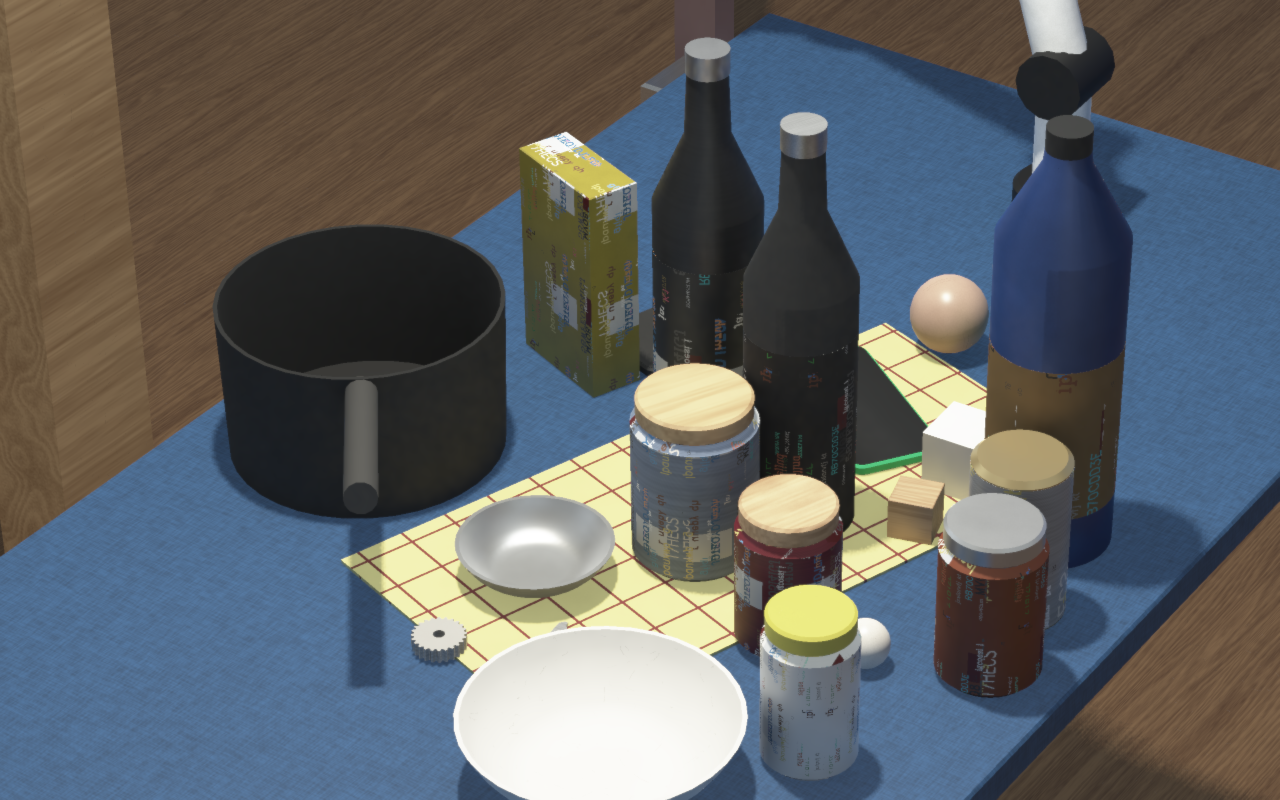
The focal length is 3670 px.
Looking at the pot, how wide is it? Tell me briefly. My estimate is 0.6 feet.
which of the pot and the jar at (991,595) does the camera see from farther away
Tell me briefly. The pot is the more distant one.
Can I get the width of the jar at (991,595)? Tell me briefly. About 0.2 feet across.
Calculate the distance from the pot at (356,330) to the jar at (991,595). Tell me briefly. Somewhere around 1.9 feet.
